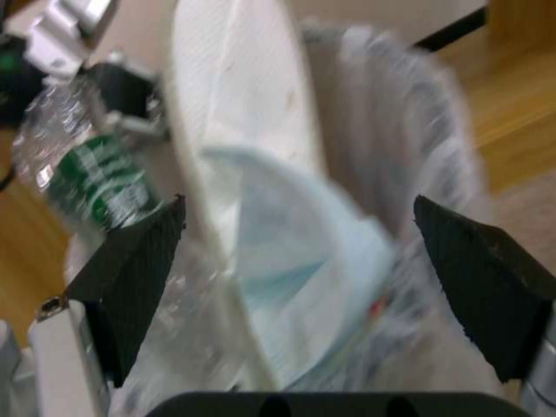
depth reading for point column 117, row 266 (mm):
78
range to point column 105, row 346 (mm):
72
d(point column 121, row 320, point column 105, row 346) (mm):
6
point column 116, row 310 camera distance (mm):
74
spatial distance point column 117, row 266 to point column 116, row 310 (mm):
9
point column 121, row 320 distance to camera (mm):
76
